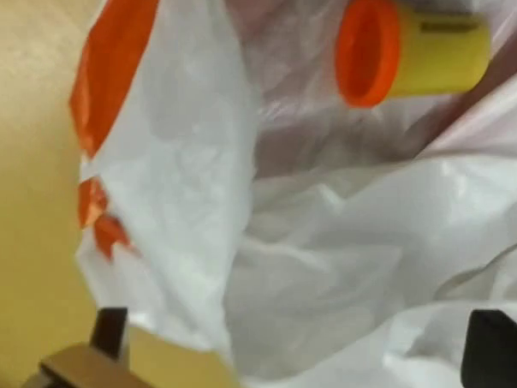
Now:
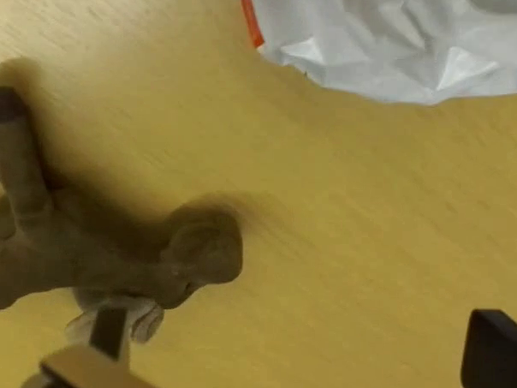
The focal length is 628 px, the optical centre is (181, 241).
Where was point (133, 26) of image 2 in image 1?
[2, 248]
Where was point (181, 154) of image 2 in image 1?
[33, 351]
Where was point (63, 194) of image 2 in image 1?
out of view
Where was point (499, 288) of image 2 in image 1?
out of view
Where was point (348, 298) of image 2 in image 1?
out of view
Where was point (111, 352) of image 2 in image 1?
on the gripper
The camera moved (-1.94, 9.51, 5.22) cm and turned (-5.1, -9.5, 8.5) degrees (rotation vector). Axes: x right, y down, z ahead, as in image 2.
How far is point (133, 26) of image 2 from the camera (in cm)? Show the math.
In image 1: (2, 248)
Lens distortion: small
With the camera's turn undone = (2, 248) rotated by (5.1, 9.5, -8.5) degrees = (109, 211)
Parallax in y = 211 - 26 = 185 px
Pixels from centre = 211 - 241 = -30 px
Depth = (focal length * move down - pixels from centre * move ahead) / parallax = (628 * 9.51 - (-30) * 5.22) / 185 = (5972.28 - (-156.6)) / 185 = 6128.88 / 185 = 33.1 cm
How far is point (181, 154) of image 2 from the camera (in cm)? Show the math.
In image 1: (33, 351)
Lens distortion: small
With the camera's turn undone = (33, 351) rotated by (5.1, 9.5, -8.5) degrees = (154, 305)
Parallax in y = 305 - 154 = 151 px
Pixels from centre = 305 - 241 = 64 px
Depth = (focal length * move down - pixels from centre * move ahead) / parallax = (628 * 9.51 - 64 * 5.22) / 151 = (5972.28 - 334.08) / 151 = 5638.2 / 151 = 37.3 cm
